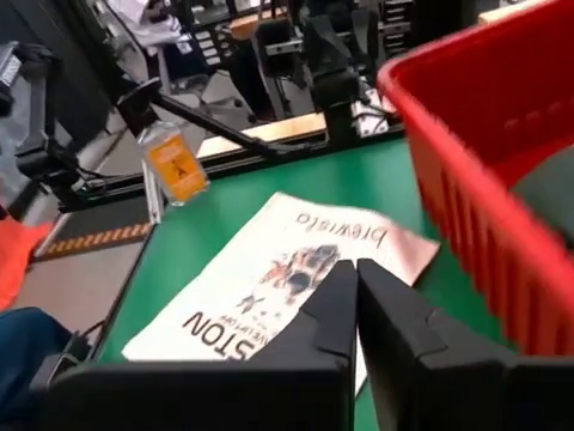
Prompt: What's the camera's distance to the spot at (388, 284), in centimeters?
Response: 8.5

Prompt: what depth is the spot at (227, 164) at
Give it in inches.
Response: 35.1

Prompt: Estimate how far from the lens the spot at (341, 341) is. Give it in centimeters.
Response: 6.1

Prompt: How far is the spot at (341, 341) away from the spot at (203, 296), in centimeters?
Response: 56.5

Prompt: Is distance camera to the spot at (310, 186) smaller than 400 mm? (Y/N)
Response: N.

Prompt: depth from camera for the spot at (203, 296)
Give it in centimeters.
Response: 60.0

